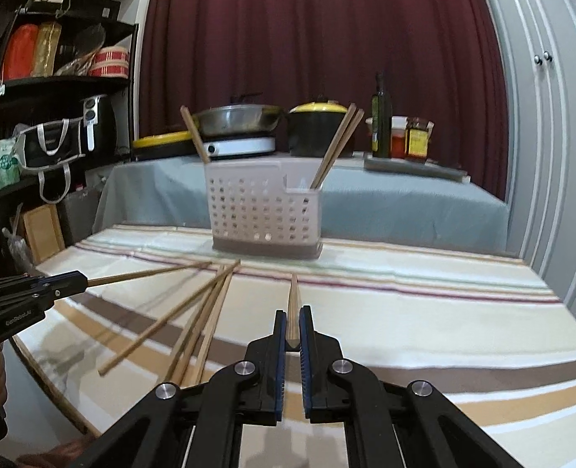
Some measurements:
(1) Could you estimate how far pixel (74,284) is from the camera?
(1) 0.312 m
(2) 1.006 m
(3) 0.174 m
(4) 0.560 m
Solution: 3
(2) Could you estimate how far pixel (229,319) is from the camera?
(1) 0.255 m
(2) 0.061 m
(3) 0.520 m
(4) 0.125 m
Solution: 1
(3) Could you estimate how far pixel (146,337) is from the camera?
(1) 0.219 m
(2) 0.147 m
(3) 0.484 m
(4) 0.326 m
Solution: 1
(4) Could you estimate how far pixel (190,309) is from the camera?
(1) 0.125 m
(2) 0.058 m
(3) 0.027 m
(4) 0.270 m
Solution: 4
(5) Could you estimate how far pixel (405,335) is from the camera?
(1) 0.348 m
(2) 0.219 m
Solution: 2
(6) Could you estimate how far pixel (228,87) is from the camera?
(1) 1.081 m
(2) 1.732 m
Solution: 1
